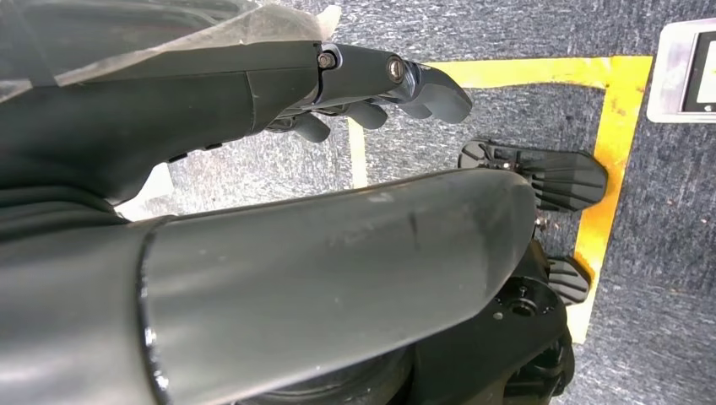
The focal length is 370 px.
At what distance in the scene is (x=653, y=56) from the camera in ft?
1.266

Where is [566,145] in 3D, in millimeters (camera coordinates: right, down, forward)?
(265, -78, 465)

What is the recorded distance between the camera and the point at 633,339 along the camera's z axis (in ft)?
1.631

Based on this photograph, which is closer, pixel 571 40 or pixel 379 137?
pixel 571 40

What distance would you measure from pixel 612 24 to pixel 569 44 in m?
0.043

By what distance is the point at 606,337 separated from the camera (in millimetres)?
517

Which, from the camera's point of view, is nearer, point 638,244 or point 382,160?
point 638,244

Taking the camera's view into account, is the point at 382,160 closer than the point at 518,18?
No

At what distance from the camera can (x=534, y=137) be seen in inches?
19.02

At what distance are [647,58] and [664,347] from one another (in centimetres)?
37.2

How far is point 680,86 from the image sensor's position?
0.382 meters

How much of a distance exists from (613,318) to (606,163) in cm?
22.4

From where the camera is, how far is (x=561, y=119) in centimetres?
45.7

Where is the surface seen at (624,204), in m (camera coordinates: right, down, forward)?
(0.330, -0.002, 0.449)

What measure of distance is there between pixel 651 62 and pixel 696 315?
0.313 m

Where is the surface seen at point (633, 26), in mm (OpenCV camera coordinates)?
(294, -193, 387)

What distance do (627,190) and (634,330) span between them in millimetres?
202

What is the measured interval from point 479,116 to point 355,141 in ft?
0.749

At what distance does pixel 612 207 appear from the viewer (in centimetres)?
45.7

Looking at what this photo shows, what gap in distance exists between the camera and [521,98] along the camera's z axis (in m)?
0.476

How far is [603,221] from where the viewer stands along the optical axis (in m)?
0.469
